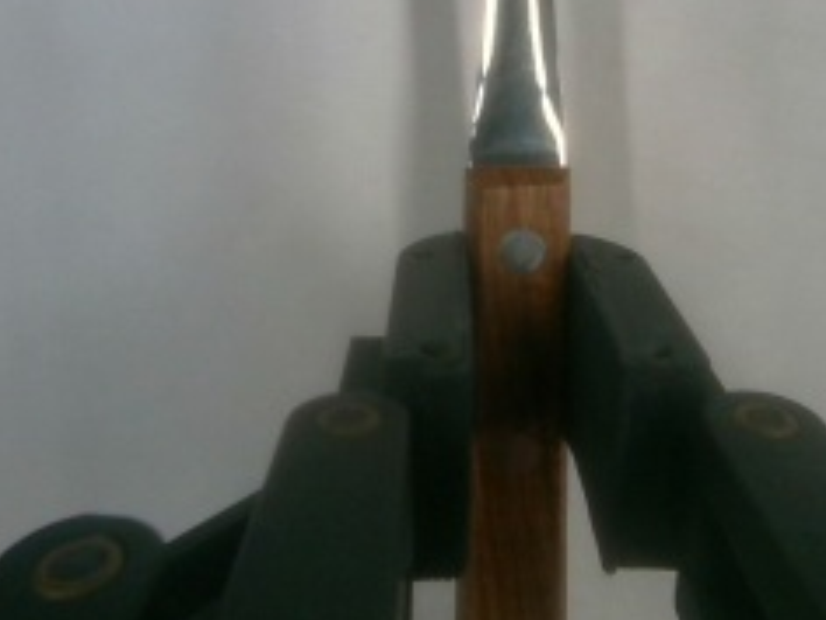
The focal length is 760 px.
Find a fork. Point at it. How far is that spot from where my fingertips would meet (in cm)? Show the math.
Where the fingertips would meet: at (506, 303), depth ≈ 11.2 cm
Fork: at (516, 313), depth ≈ 9.1 cm
Forward = object depth - fingertip depth = 9.1 - 11.2 = -2.1 cm
Right of the fingertips ≈ -0.1 cm
Down from the fingertips ≈ 0.0 cm
Distance = √(forward² + right² + down²) = √((-2.1)² + (-0.1)² + 0.0²) = 2.1 cm
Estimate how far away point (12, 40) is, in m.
0.124
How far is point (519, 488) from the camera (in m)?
0.091
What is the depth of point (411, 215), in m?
0.129
